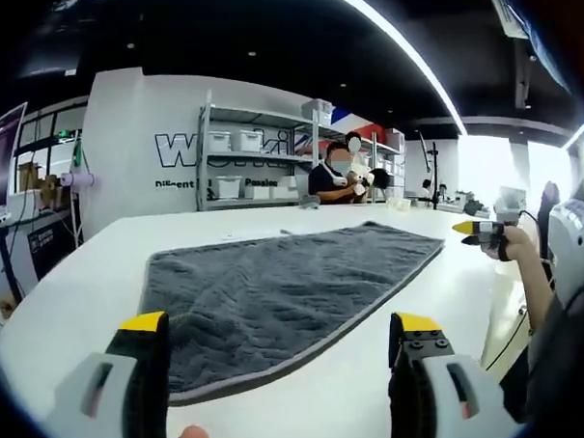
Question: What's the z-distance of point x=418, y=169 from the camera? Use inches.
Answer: about 207.1 inches

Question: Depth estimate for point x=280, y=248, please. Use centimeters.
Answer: about 44.3 centimeters

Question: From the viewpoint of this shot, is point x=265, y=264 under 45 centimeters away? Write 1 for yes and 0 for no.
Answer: 1

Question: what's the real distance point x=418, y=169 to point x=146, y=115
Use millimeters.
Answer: about 6738 millimeters

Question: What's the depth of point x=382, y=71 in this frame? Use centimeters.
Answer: about 277.0 centimeters

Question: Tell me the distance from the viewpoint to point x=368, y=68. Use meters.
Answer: about 2.751 meters

